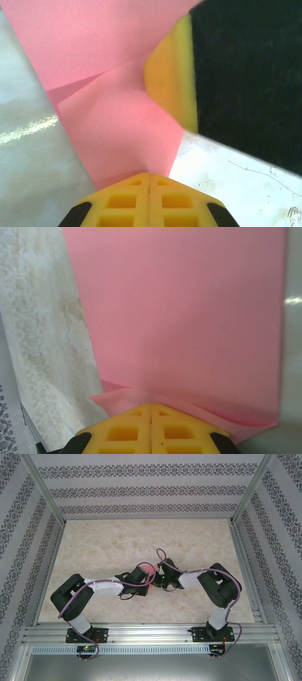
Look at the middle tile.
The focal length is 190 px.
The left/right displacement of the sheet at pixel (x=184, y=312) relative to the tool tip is 12 millimeters right.
